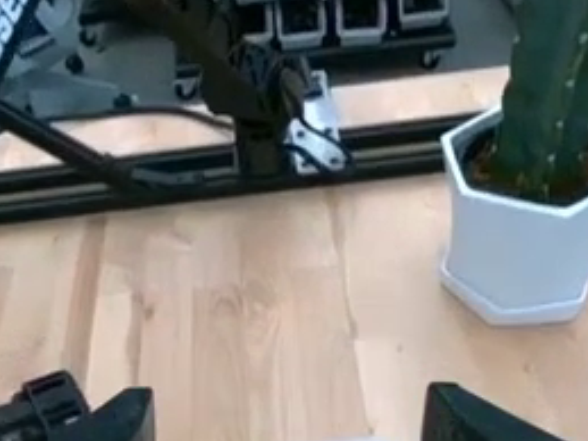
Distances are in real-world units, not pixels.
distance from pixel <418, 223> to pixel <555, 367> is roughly 20 cm
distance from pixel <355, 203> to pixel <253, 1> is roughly 163 cm
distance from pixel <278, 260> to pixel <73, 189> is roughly 25 cm
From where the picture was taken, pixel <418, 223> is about 74 cm away.
